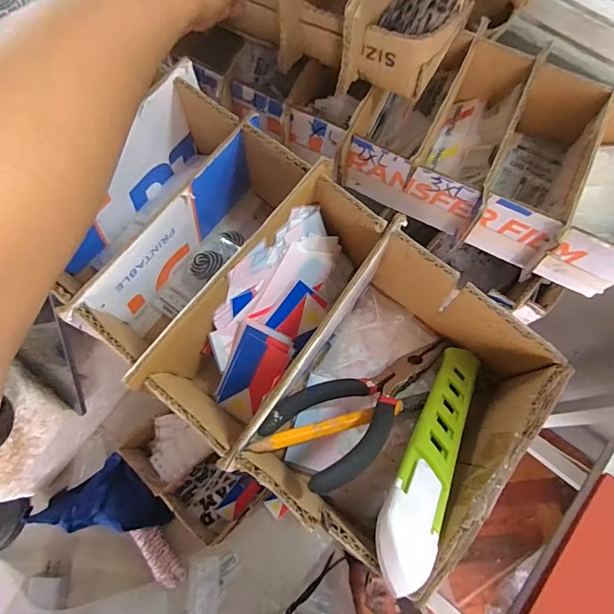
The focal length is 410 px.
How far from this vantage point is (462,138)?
1.334ft

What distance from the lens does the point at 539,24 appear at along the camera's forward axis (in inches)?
18.97

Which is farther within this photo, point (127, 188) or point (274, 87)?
point (274, 87)

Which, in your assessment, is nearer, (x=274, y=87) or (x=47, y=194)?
(x=47, y=194)

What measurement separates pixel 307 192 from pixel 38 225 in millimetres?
143

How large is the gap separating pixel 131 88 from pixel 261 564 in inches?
21.30

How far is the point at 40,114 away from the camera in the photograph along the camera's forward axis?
7.06 inches

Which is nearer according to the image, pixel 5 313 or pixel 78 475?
pixel 5 313

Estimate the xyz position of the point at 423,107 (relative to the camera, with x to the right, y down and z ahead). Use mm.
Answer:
(120, -205, 423)

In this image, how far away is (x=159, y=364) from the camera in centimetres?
22.6

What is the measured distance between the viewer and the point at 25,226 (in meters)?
0.175

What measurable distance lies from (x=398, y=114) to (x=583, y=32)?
0.255m

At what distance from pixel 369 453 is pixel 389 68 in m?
0.311

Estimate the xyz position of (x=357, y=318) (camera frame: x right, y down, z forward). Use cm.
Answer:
(3.7, 0.9, 30.0)

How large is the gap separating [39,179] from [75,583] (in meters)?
0.585

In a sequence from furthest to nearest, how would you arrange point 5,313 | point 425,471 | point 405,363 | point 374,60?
point 374,60 → point 405,363 → point 425,471 → point 5,313

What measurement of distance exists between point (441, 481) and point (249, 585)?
432mm

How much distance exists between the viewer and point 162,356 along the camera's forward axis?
224mm

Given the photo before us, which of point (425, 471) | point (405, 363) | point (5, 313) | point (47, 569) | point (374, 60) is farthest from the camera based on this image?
point (47, 569)

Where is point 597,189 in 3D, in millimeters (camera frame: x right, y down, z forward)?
(280, -113, 390)

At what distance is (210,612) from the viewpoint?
0.509 m

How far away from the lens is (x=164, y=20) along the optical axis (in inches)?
9.40

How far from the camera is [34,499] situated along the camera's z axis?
1.858ft
